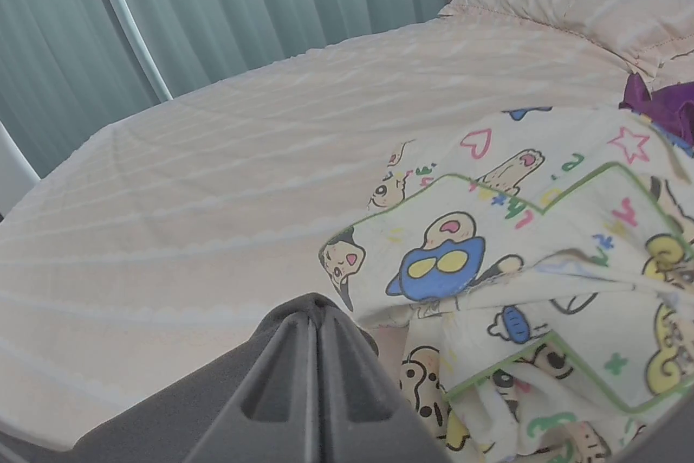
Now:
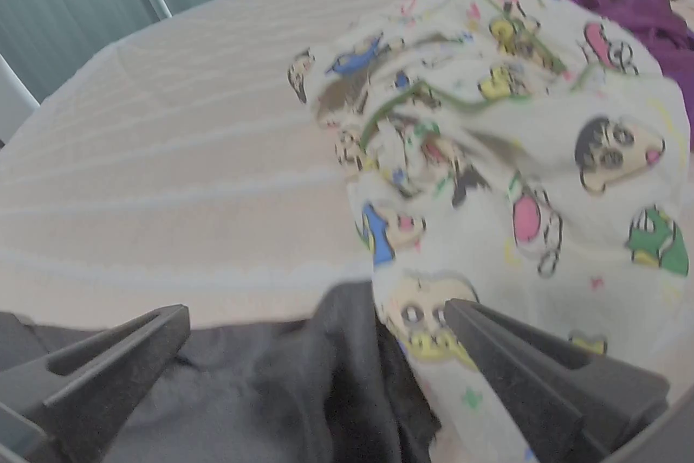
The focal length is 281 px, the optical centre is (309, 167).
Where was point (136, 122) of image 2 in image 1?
[121, 260]
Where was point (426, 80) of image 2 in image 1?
[561, 339]
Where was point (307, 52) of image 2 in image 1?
[350, 236]
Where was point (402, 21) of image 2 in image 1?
[505, 207]
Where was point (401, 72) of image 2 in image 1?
[516, 308]
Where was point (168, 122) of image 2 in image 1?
[158, 272]
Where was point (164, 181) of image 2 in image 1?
[157, 381]
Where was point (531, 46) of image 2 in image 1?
out of view
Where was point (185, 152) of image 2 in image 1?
[181, 336]
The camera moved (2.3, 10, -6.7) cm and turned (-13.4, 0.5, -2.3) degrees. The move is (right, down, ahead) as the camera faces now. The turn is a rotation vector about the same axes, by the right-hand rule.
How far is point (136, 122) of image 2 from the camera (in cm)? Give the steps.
In image 1: (121, 260)
Lens distortion: too large to triangulate
Estimated depth ≈ 38.0 cm
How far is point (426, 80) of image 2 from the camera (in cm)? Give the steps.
In image 1: (561, 339)
Lens distortion: too large to triangulate
Estimated depth ≈ 15.4 cm
